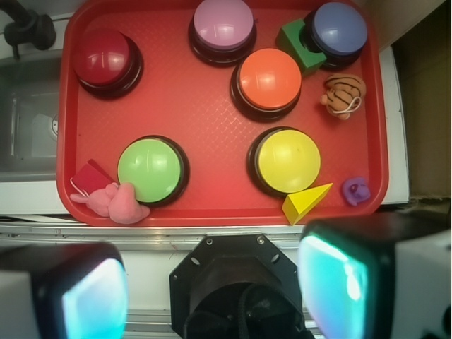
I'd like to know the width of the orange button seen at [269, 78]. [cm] 7.6 centimeters, roughly.
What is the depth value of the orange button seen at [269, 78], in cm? About 26.4 centimeters from the camera.
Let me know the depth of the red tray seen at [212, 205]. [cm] Its depth is about 29.5 centimeters.
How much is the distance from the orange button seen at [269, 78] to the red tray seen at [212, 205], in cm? Around 16.6 centimeters, point to point.
